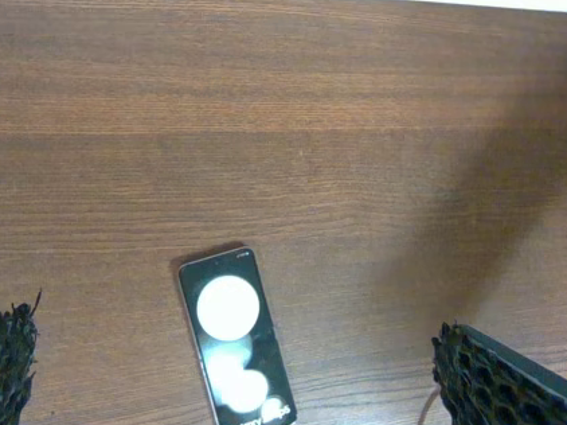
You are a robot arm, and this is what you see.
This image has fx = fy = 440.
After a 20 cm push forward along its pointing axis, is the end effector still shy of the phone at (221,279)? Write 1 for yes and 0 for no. 1
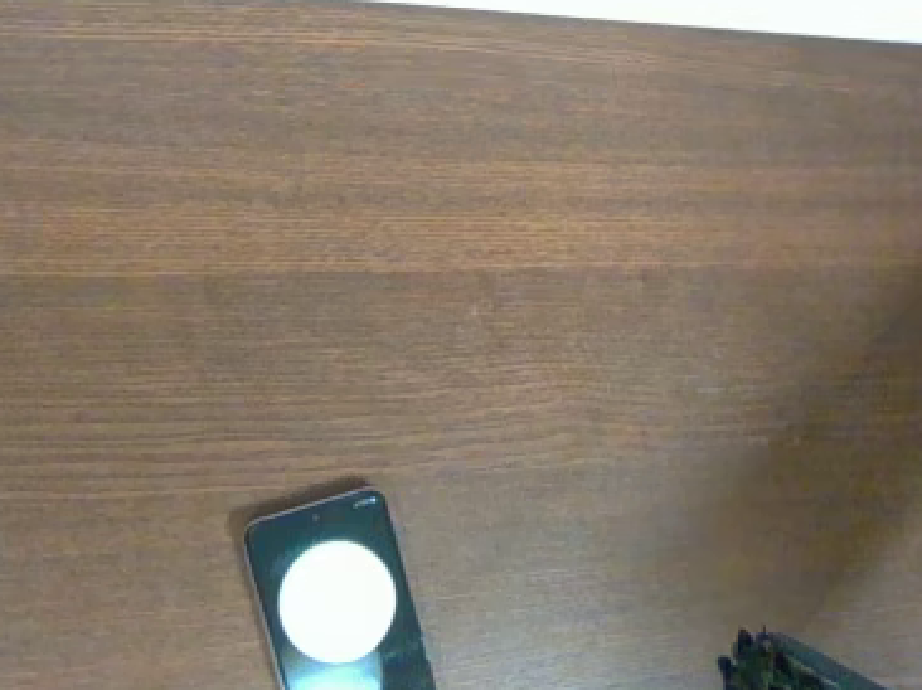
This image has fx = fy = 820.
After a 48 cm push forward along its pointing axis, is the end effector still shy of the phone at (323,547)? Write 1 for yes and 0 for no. 0
